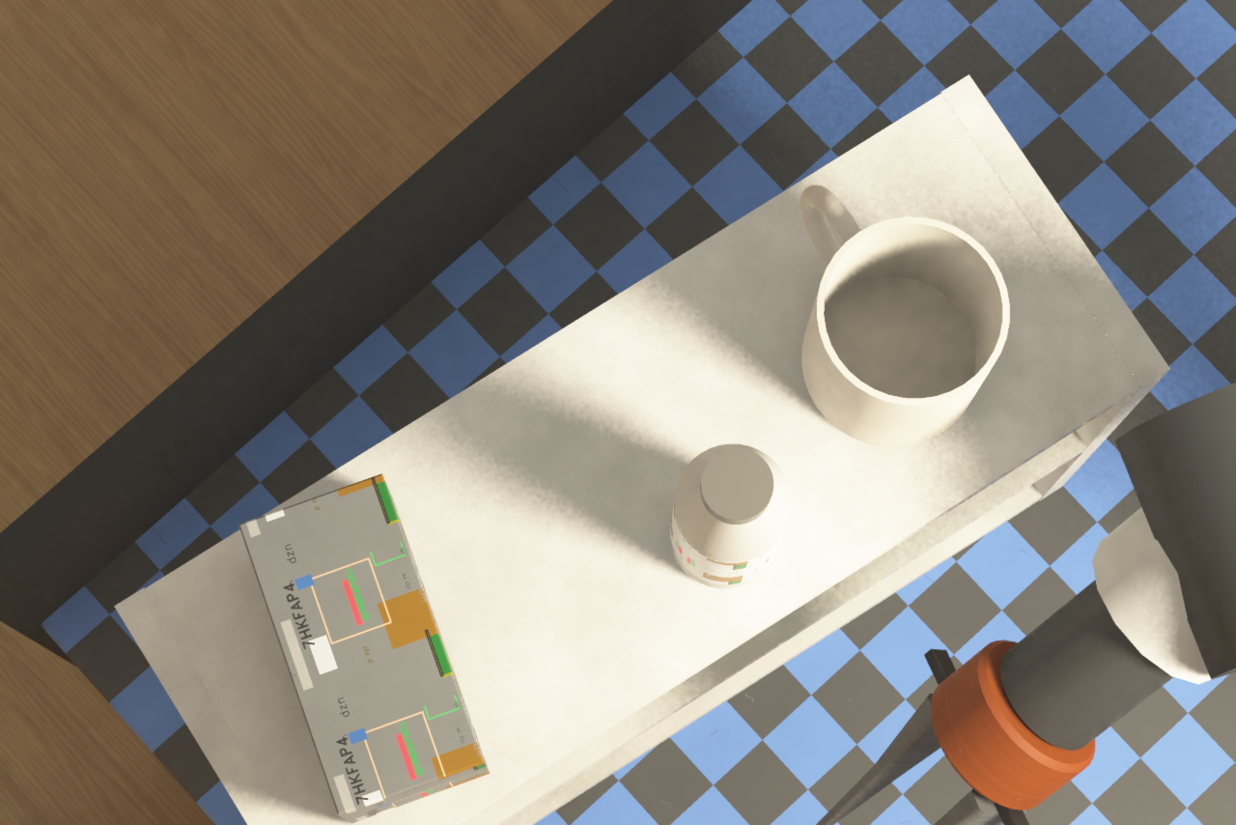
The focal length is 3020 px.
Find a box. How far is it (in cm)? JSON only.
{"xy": [363, 649], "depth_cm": 130.1}
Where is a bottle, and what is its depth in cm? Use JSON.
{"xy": [729, 515], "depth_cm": 123.9}
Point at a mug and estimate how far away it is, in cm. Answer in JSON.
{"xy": [898, 323], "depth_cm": 139.8}
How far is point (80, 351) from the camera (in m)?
2.432
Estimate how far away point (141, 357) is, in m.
2.431
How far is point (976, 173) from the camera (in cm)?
141.6
